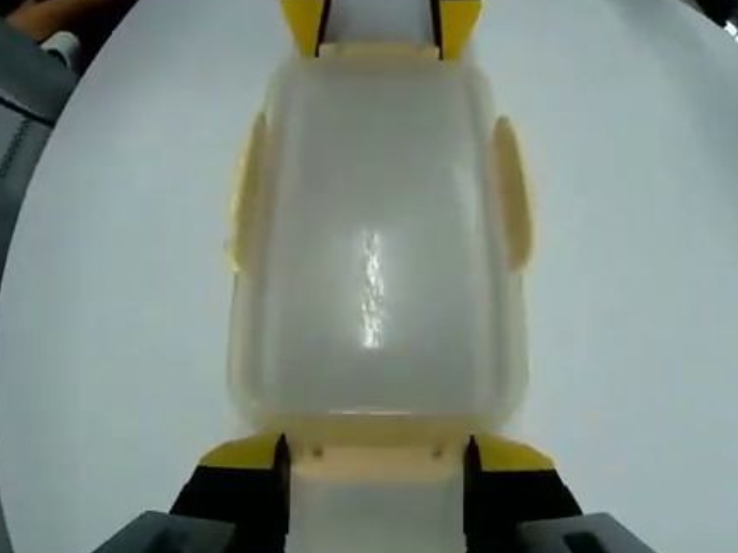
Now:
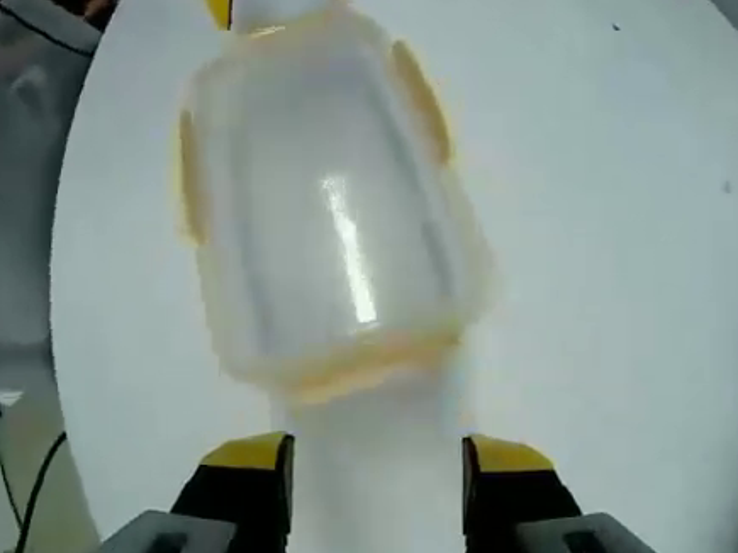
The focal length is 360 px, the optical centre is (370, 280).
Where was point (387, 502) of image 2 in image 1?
out of view
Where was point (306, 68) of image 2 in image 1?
[375, 496]
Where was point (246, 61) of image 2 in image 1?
[257, 407]
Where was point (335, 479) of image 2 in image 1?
out of view
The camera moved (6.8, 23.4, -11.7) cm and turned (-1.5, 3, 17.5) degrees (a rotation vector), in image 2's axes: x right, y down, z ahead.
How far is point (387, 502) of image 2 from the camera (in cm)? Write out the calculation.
In image 1: out of view, so can't triangulate
Depth by eye ≈ 17.0 cm
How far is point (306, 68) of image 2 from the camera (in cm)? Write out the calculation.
In image 1: (375, 496)
Lens distortion: too large to triangulate
Depth by eye ≈ 23.6 cm
